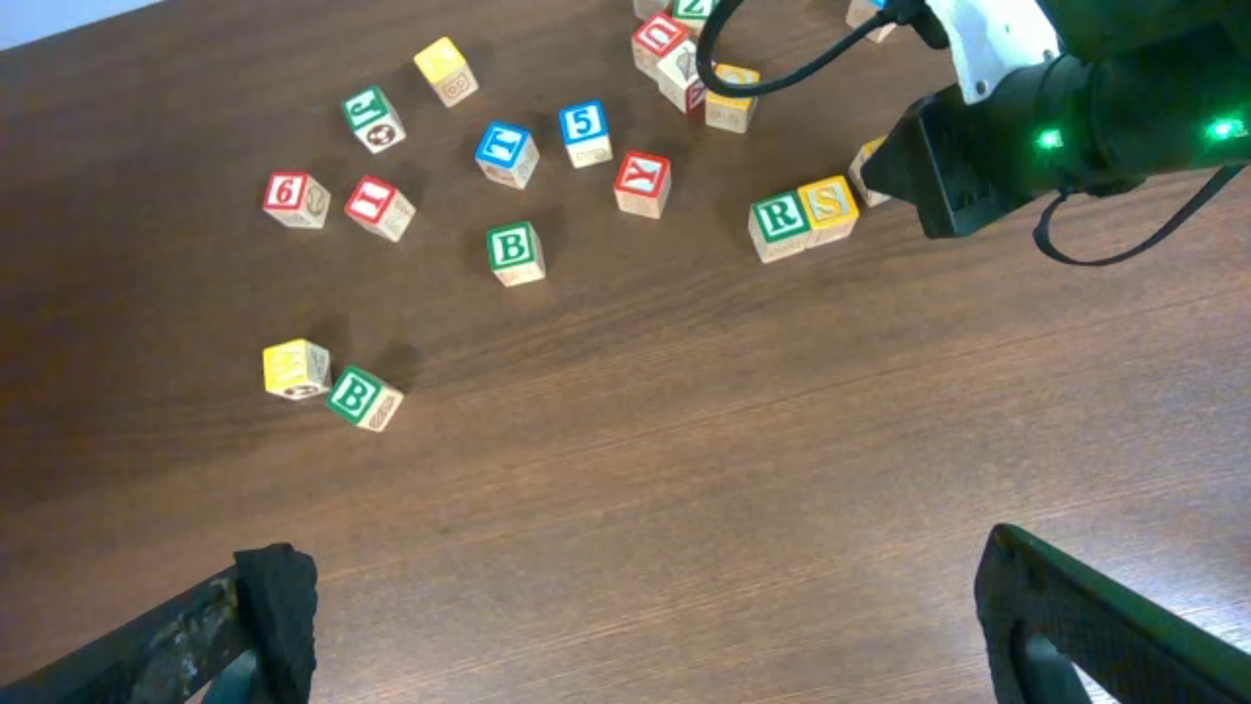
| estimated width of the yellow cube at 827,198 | 0.03 meters |
